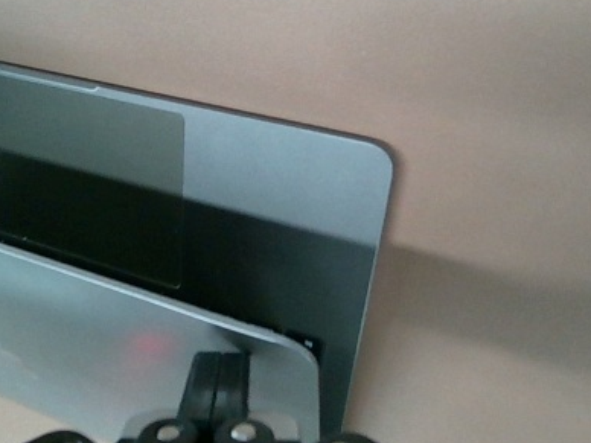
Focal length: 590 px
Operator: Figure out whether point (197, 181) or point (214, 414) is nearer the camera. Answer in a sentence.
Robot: The nearer to the camera, of point (214, 414) and point (197, 181), is point (214, 414).
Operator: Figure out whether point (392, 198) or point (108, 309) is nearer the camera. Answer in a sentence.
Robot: The nearer to the camera, of point (108, 309) and point (392, 198), is point (108, 309).
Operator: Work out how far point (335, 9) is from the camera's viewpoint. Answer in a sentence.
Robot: In camera coordinates, point (335, 9) has a depth of 20 cm.
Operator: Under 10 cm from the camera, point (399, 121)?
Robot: no
